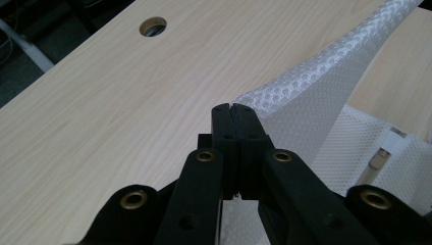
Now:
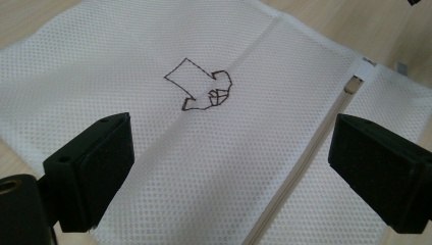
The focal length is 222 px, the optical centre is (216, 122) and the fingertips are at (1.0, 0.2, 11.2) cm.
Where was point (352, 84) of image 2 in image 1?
[377, 158]
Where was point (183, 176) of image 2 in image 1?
out of view
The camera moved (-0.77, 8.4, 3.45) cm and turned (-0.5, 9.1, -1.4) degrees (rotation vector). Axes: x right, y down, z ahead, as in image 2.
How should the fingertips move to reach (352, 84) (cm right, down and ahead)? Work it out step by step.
Same point in image 1: (377, 158)
Lens distortion: small
With the camera's turn undone = (377, 158) rotated by (0.5, -9.1, 1.4) degrees = (327, 156)
Shift in y = 156 − 84 = 72 px
Pixels from centre = 156 − 122 = 34 px
Depth = (focal length × move down − pixels from centre × move ahead) / shift = (222 × 8.4 − 34 × 3.45) / 72 = (1864.8 − 117.3) / 72 = 1747.5 / 72 = 24.3 cm
Right of the camera ≈ 15.1 cm
Down from the camera ≈ -4.2 cm
From the fingertips = (right, down, depth) − fingertips = (15.1, -4.2, 24.3) − (1.0, 0.2, 11.2) = (14.1, -4.4, 13.1) cm
Between the fingers? no
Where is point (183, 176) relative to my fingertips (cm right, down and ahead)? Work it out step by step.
Same point in image 1: out of view, so can't triangulate
Depth by eye ≈ 18.7 cm
Right of the camera = (x − centre x) × depth / focal length = (183 − 216) × 18.7 / 222 = -2.8 cm
Down from the camera = (y − centre y) × depth / focal length = (176 − 122) × 18.7 / 222 = 4.5 cm
From the fingertips = (right, down, depth) − fingertips = (-2.8, 4.5, 18.7) − (1.0, 0.2, 11.2) = (-3.8, 4.3, 7.5) cm
Between the fingers? no
